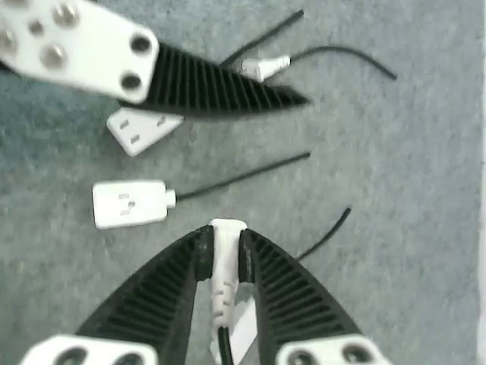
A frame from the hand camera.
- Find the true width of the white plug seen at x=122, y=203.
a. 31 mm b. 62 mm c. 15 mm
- a.
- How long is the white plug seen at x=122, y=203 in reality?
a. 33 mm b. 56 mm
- b.
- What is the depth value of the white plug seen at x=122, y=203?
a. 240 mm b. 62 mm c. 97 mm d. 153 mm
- a.
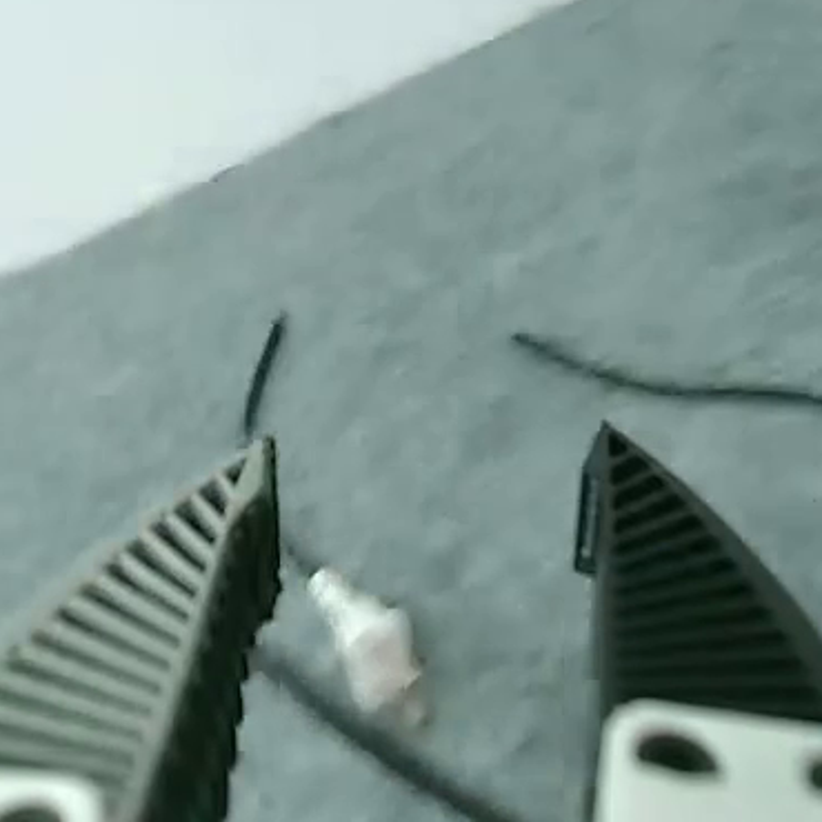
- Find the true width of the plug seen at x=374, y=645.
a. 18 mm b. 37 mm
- a.
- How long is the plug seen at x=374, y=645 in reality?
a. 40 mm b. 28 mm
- a.
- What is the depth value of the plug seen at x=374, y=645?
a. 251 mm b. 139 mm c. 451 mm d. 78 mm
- a.
